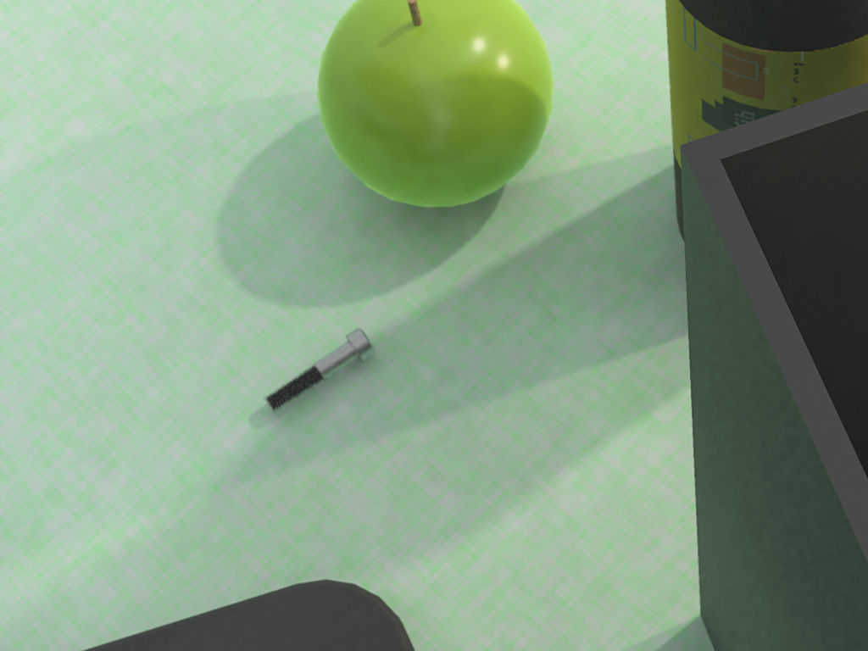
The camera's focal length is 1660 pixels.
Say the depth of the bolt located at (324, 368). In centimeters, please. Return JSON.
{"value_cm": 47.2}
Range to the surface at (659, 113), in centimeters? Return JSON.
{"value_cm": 50.2}
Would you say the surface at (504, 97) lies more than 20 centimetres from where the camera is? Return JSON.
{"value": true}
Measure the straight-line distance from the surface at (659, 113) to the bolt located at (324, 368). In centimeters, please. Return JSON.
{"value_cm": 12.9}
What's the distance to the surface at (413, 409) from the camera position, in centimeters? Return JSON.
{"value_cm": 46.9}
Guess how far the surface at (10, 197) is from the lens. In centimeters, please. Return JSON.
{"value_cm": 52.6}
